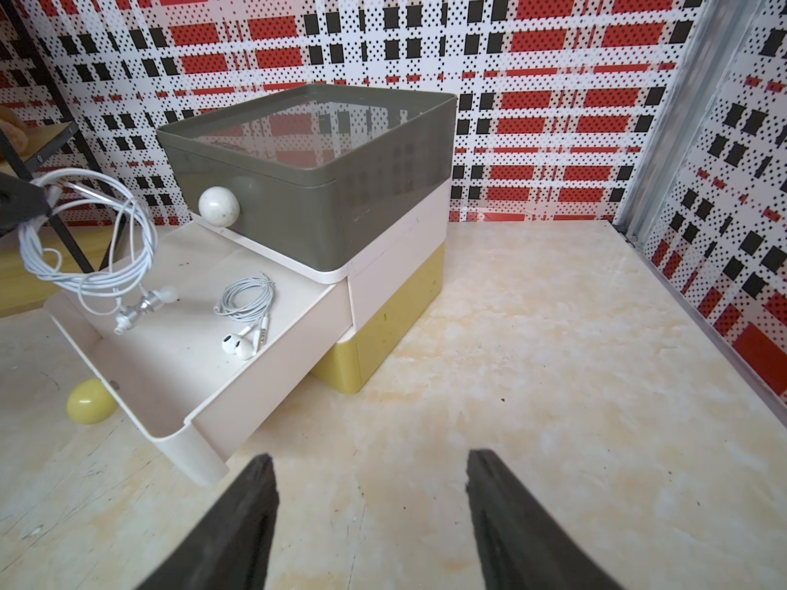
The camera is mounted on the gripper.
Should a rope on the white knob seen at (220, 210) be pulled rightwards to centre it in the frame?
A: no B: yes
B
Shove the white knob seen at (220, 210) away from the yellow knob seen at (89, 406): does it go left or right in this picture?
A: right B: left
A
